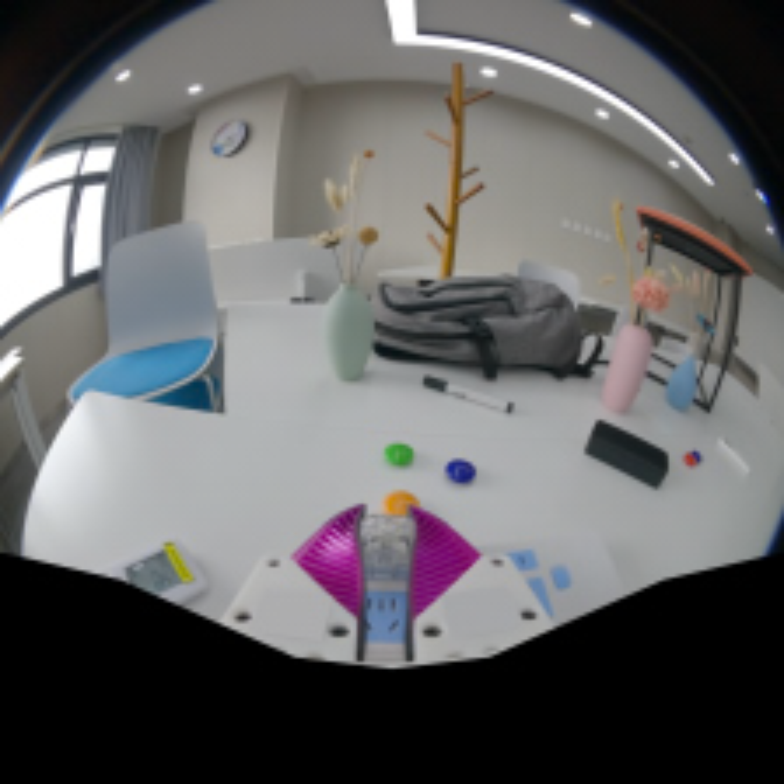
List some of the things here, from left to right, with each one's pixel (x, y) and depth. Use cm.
- blue and white chair: [159, 295]; 69.4 cm
- green vase: [348, 313]; 42.4 cm
- green ball: [397, 453]; 31.1 cm
- orange ball: [400, 502]; 24.8 cm
- blue ball: [460, 470]; 29.2 cm
- gray backpack: [495, 323]; 49.9 cm
- blue and white chair: [530, 271]; 134.9 cm
- black rectangular case: [607, 442]; 30.7 cm
- pink vase: [628, 365]; 40.2 cm

